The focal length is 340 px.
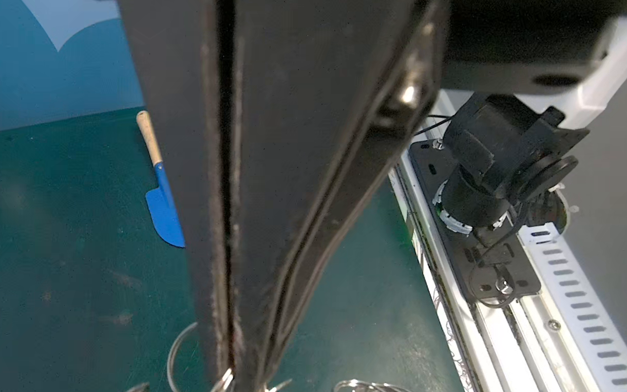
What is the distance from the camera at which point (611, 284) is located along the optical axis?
41.5cm

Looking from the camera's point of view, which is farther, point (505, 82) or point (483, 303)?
point (483, 303)

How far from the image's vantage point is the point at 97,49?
0.483 metres

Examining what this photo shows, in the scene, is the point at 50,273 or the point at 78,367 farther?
the point at 50,273

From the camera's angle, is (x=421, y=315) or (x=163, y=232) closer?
(x=421, y=315)

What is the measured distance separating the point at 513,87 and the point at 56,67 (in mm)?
608

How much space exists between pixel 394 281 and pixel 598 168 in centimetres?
29.2

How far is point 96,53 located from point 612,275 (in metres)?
0.686

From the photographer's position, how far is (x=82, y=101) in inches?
20.79

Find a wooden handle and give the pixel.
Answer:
(149, 139)

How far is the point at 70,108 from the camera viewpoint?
0.530m

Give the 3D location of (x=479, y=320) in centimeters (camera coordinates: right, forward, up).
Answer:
(16.0, 37.5, -11.9)

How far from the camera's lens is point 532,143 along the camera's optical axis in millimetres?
311

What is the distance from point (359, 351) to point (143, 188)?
326 millimetres

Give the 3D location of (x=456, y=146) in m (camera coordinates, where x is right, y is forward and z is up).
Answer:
(0.123, 0.354, 0.038)

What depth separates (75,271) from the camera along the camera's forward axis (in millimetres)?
360

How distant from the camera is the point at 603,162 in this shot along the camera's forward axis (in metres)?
0.505

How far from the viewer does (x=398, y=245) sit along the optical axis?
41.3 cm
